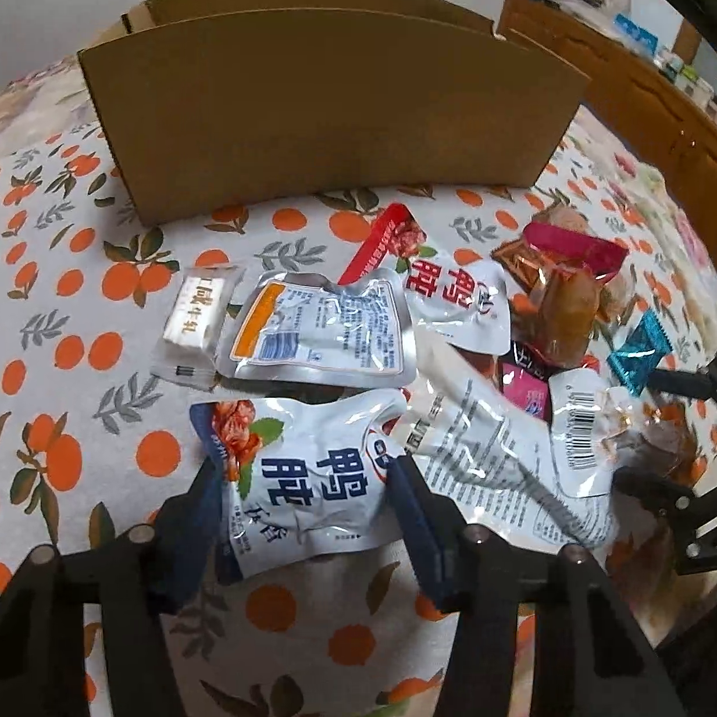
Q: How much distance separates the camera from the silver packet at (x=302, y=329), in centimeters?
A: The distance between the lens and the silver packet at (x=302, y=329) is 15.7 centimeters.
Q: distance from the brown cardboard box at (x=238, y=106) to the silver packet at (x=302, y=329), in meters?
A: A string stretched from the brown cardboard box at (x=238, y=106) to the silver packet at (x=302, y=329) would measure 0.115 meters.
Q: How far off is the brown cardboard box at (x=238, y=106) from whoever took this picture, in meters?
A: The range from the camera to the brown cardboard box at (x=238, y=106) is 0.134 meters.
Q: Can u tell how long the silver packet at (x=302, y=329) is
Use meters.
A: End to end, the silver packet at (x=302, y=329) spans about 0.083 meters.
